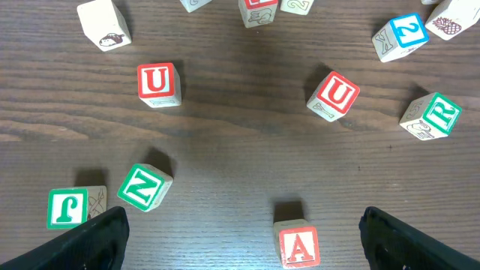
how far left or right do the fingers have to go to be in line with the block seen at (299, 244)
Use millimeters. A rough figure will do. Digits only. Positive means right. -> 46
Report the depth value at the block seen at (299, 244). Use millimeters. A rough figure will do. Digits only. -> 191
The block seen at (299, 244): how far above or below the gripper axis, as the wrist camera sees it (millimeters)? A rough figure will do. Digits only. Positive means down. -> 88
